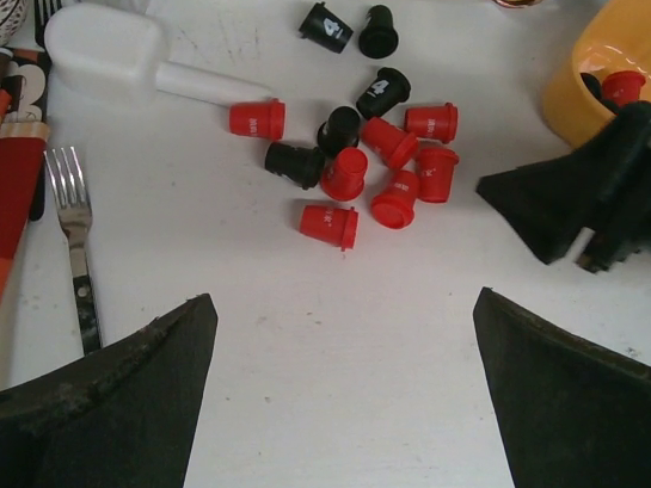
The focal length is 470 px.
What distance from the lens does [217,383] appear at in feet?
1.132

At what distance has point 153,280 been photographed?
0.355 m

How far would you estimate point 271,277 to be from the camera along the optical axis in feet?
1.221

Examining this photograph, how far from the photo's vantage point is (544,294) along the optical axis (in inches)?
16.20

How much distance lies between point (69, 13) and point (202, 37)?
0.358ft

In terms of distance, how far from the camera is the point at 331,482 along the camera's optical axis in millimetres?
342

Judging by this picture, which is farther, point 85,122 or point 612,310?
point 612,310

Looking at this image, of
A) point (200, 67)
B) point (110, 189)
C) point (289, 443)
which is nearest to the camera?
point (289, 443)

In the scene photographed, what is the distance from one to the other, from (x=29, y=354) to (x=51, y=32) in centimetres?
24.2

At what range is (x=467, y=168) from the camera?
16.95 inches

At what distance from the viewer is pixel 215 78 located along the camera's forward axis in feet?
1.290

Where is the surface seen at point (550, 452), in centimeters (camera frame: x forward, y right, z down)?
(9.6, 4.5, 4.2)

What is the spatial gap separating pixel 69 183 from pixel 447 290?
316 mm

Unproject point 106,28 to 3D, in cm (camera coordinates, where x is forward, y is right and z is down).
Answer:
(35.6, -17.2, -17.0)

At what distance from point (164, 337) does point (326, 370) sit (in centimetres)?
26.6

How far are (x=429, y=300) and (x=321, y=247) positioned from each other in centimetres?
9.9

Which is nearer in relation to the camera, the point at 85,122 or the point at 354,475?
the point at 354,475

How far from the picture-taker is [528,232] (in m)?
0.306

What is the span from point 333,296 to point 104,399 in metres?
0.301

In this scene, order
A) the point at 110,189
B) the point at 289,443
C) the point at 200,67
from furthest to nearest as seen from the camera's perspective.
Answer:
the point at 200,67 > the point at 110,189 > the point at 289,443

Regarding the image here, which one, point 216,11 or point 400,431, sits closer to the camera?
point 400,431

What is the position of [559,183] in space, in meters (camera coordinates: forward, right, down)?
(0.282, 0.141, -0.037)

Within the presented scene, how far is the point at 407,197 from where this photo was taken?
37.8 cm
